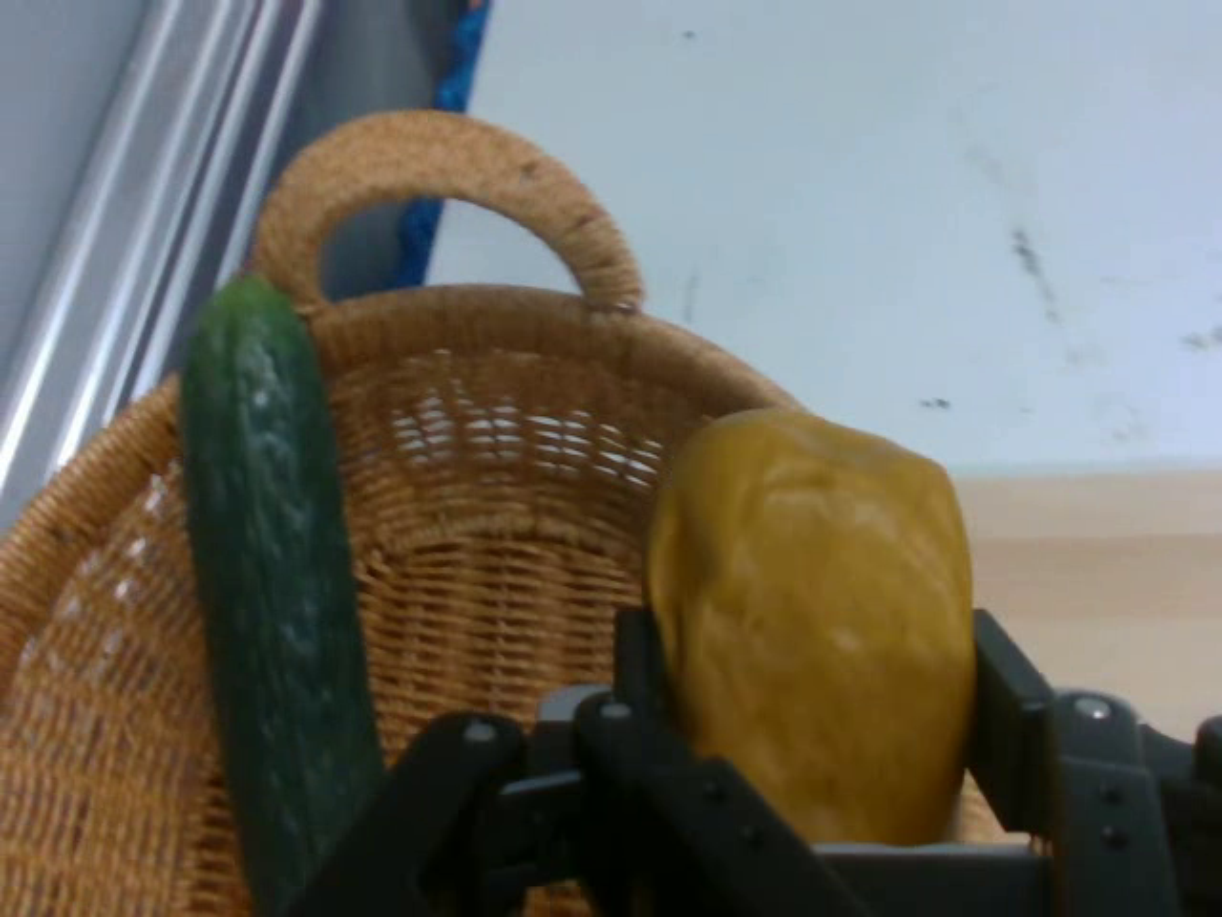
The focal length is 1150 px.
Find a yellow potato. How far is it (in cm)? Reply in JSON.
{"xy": [812, 619], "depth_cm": 15.2}
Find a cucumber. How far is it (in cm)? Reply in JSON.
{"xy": [277, 595], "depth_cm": 27.4}
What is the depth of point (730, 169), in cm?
43.5
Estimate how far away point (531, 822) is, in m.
0.130
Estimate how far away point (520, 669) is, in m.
0.345
